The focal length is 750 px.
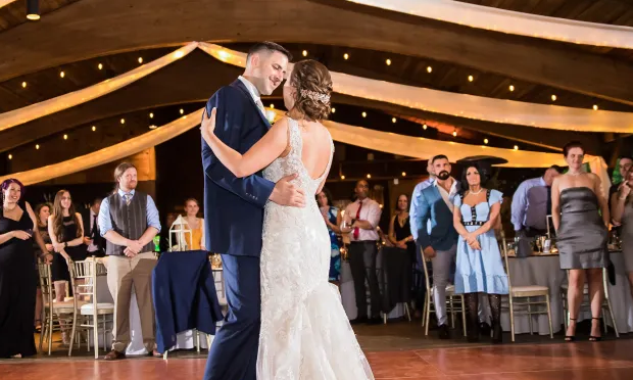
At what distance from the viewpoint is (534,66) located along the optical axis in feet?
32.5

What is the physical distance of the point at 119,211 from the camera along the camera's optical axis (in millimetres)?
5898

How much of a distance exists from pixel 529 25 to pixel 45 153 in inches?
521

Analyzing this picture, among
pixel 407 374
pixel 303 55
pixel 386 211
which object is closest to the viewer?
pixel 407 374

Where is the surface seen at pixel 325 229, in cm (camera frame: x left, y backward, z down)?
(-3, -288, 15)

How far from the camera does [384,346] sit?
6.43 m

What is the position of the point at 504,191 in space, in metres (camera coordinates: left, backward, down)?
(-4.03, -16.62, 0.02)

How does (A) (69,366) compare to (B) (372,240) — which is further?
(B) (372,240)

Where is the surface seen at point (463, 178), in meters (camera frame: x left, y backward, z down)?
(-1.31, -6.90, -0.11)

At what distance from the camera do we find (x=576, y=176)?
20.7 feet

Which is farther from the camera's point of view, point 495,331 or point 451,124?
point 451,124

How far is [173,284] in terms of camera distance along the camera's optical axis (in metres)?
5.71

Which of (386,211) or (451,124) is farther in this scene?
(386,211)

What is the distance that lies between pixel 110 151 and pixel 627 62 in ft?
25.8

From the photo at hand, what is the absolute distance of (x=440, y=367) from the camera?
4.87m

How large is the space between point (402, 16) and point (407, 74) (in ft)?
12.2

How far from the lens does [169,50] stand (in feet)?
39.4

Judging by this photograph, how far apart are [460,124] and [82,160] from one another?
658 cm

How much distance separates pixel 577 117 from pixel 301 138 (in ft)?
24.7

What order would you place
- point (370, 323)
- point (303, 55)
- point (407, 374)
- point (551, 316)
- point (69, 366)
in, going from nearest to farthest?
point (407, 374), point (69, 366), point (551, 316), point (370, 323), point (303, 55)

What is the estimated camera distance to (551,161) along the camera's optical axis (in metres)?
13.0

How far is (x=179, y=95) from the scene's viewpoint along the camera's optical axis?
13343mm

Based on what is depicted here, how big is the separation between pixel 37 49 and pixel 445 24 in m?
5.28
